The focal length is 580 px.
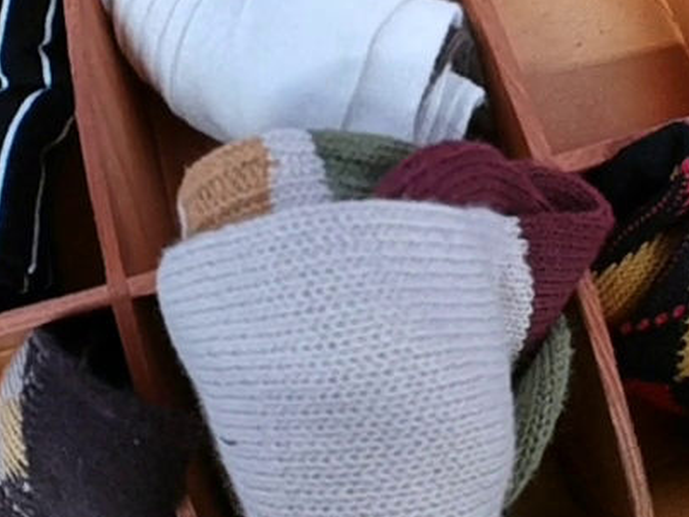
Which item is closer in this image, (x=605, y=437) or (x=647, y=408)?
(x=605, y=437)

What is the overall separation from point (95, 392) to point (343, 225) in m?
0.06

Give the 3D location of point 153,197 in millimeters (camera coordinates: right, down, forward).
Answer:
(-45, -14, 130)

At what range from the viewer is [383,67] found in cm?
10.2

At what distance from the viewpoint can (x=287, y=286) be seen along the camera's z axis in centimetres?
6.2

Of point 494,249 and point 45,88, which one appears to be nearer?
point 494,249

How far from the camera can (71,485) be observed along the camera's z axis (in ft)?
0.29

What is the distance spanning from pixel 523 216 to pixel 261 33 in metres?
0.06

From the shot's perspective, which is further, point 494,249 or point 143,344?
point 143,344

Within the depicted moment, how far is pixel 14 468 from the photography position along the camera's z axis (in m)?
0.09

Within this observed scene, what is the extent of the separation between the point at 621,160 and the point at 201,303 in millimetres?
80

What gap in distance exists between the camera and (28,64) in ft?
0.38

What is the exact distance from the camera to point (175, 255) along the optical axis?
70mm

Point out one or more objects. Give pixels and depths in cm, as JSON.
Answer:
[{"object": "socks", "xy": [359, 374], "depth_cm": 6.0}, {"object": "orange divided box", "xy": [95, 132], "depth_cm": 10.4}]

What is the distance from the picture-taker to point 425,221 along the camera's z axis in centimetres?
6.3

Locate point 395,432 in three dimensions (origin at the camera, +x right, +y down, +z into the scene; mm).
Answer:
(5, 19, 60)

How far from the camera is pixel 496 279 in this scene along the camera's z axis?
68 millimetres
